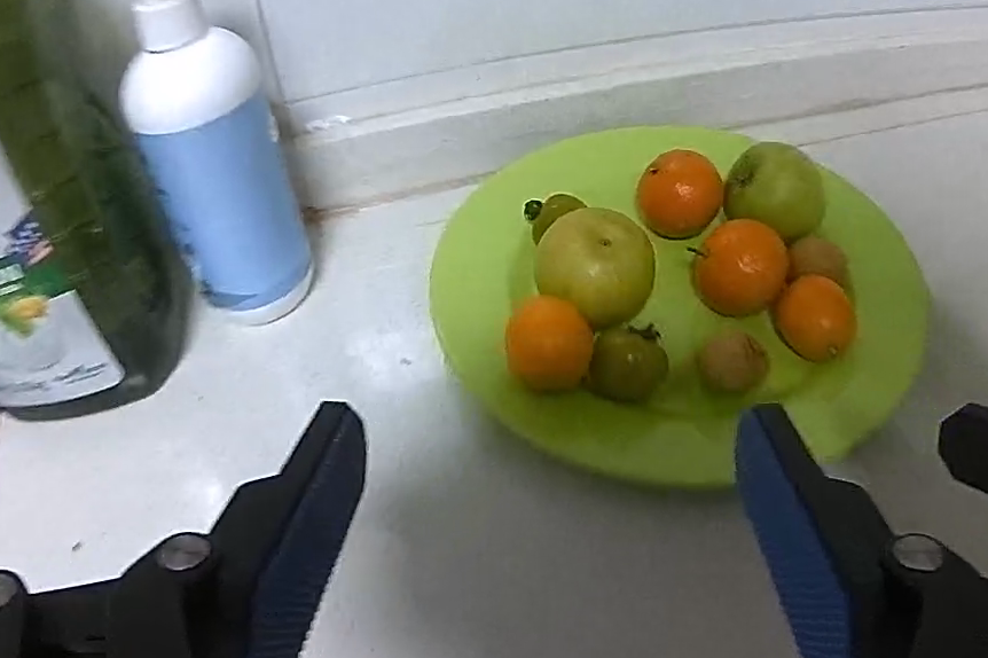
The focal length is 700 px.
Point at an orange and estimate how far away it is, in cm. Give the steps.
Position in the image: (739, 269)
Endpoints: (694, 267), (787, 267)
Size in the image = 787 - 694 = 93 px
Real size ≈ 3.9 cm
Distance from the camera = focal length · real size / size in the image = 700 · 3.9 / 93 = 29.4 cm
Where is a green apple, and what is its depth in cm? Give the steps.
Position in the image: (593, 259)
Endpoints: (546, 229), (648, 296)
Size in the image = √((648 - 546)² + (296 - 229)²) = 122 px
Real size ≈ 4.7 cm
Distance from the camera = focal length · real size / size in the image = 700 · 4.7 / 122 = 27.0 cm
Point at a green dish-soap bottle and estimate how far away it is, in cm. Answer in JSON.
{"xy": [14, 208], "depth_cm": 19.7}
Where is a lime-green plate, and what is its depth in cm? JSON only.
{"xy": [682, 436], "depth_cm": 24.4}
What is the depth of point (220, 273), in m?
0.282
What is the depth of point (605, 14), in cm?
37.0
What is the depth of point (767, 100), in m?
0.421
